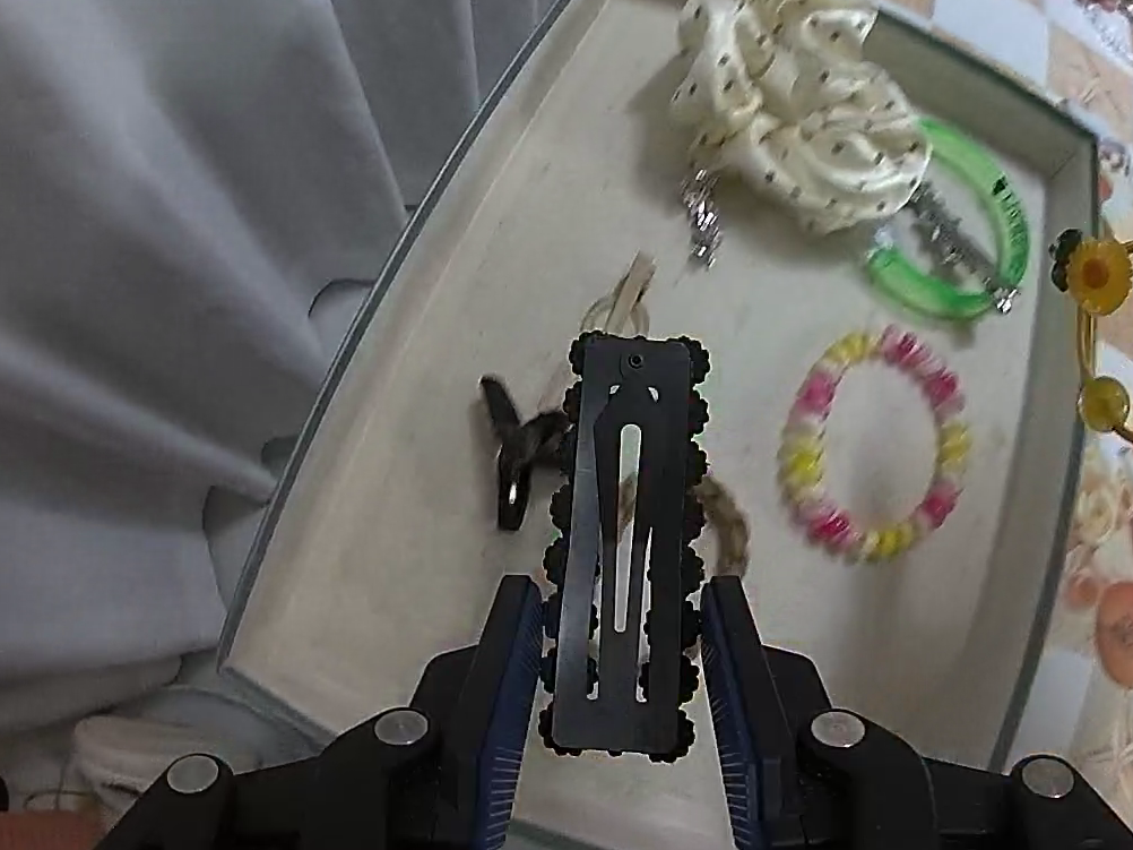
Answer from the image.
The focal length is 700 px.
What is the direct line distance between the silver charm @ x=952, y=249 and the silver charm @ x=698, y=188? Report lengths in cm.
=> 9.4
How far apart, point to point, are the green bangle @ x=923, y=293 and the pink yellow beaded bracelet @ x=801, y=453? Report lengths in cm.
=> 7.5
